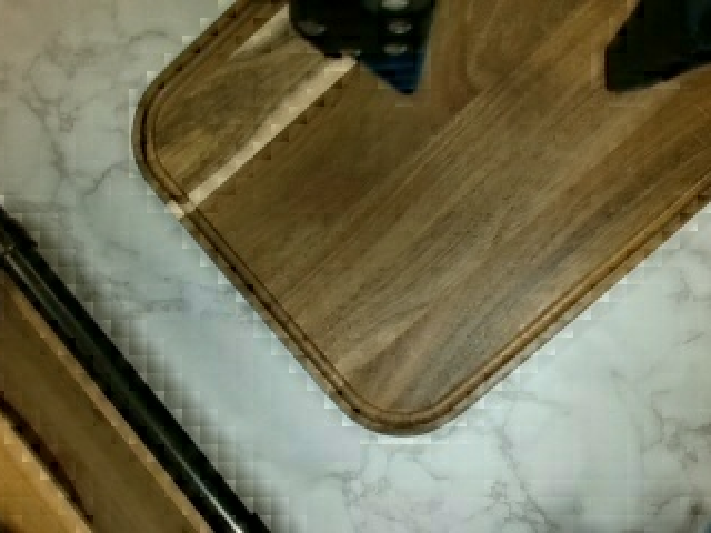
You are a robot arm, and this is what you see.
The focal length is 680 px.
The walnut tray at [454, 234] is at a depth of 0.445 m.
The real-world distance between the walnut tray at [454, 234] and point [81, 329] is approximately 0.232 m.
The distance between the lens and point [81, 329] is 0.395 m.
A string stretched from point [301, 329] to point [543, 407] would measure 0.167 m.
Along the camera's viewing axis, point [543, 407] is 0.447 m out.
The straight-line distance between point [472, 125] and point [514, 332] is 0.137 m.
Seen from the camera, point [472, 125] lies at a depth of 0.446 m.
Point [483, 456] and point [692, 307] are 0.166 m apart.
